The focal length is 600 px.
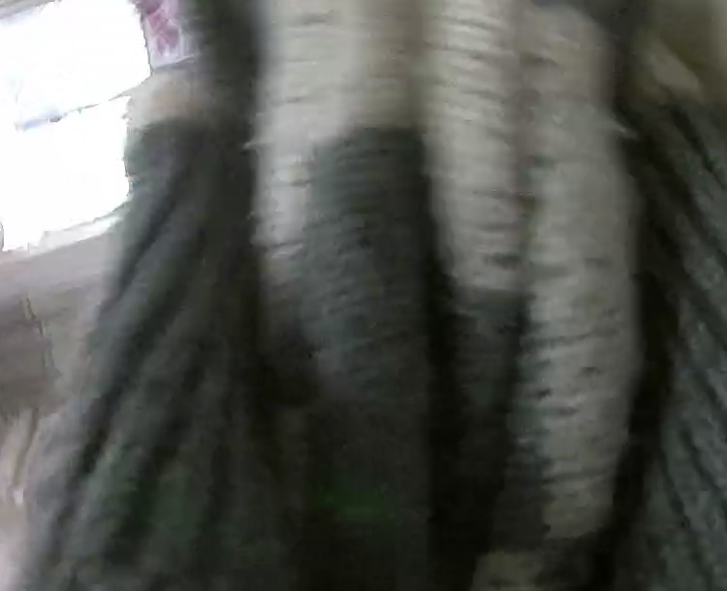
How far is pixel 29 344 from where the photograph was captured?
332.9cm

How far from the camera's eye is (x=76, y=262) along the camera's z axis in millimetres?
3343

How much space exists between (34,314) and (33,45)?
1613 millimetres

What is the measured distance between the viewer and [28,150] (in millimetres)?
3140

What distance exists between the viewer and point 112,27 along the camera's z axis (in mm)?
2928

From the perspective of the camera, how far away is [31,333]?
331.2 centimetres

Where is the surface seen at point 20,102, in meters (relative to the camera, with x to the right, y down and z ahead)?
(-2.004, -1.174, 2.996)

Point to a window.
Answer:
(51, 123)

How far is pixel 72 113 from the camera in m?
3.11

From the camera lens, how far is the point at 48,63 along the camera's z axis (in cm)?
293.5

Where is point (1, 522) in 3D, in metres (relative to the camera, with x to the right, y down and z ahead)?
(-2.002, 1.194, 2.688)

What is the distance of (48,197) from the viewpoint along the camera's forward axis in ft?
10.81
